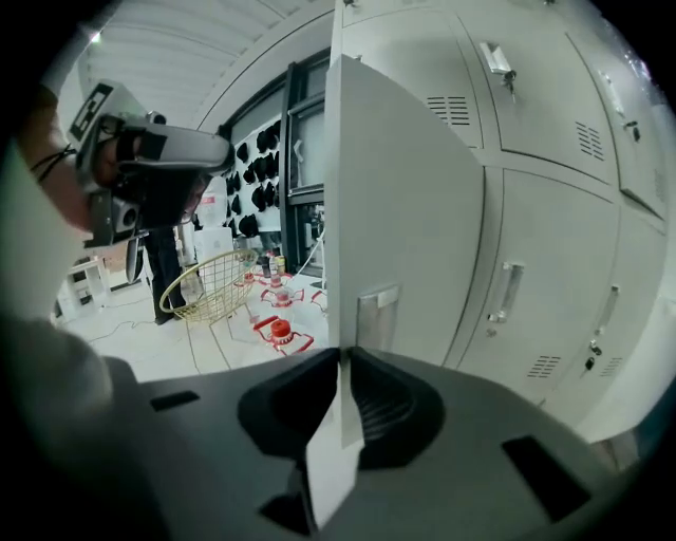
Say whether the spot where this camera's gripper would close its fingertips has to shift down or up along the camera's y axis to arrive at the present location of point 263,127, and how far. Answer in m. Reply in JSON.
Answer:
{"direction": "up", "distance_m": 1.621}

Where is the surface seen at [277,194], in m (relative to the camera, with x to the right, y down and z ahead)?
(-0.671, -0.722, 1.429)

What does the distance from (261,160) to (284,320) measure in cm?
169.7

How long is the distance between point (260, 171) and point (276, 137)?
1.269 feet

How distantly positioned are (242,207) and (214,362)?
1972 millimetres

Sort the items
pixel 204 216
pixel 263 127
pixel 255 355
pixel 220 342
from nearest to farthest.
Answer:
1. pixel 255 355
2. pixel 220 342
3. pixel 204 216
4. pixel 263 127

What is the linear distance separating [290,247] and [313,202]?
480mm

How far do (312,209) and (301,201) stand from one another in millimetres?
146

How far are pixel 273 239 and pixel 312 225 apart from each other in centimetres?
54.6

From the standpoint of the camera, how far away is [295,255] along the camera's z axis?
1.515 m

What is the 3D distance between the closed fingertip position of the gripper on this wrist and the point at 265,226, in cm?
186.1

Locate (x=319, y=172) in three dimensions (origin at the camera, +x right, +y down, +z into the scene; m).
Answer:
(-0.208, -0.769, 1.171)

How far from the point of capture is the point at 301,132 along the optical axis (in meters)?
1.148

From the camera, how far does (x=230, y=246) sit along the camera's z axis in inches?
50.41

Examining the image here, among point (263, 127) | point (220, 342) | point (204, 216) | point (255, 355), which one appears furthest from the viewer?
point (263, 127)

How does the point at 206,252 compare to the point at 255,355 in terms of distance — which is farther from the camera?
the point at 206,252

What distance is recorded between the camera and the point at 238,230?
1.938 meters

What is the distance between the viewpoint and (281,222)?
1.359m

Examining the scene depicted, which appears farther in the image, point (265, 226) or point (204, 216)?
point (265, 226)

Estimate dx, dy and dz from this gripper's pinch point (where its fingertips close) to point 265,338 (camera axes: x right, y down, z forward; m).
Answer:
(-0.262, 0.185, 0.375)

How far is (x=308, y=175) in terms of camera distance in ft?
4.022

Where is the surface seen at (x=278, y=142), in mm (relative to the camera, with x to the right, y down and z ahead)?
(-670, -1262, 1290)

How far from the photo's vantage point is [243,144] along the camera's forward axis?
4.921 feet

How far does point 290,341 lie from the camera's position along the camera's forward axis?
0.479 meters

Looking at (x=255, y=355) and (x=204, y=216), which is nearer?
(x=255, y=355)

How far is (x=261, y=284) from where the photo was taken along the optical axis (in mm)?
919
